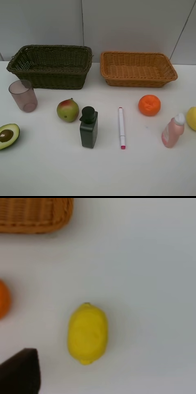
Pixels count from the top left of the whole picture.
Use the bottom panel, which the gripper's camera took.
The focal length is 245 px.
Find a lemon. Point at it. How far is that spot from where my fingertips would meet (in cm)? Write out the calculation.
Where the fingertips would meet: at (140, 360), depth: about 12.0 cm
Lemon: at (88, 334), depth: about 33.6 cm
Ahead = object depth - fingertip depth = 33.6 - 12.0 = 21.6 cm
Right of the fingertips: about -6.2 cm
Down from the fingertips: about 1.9 cm
Total distance = sqrt(ahead^2 + right^2 + down^2) = sqrt(21.6^2 + (-6.2)^2 + 1.9^2) = 22.6 cm
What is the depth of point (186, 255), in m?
0.468
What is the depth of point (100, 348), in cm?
33.6
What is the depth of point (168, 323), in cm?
42.3
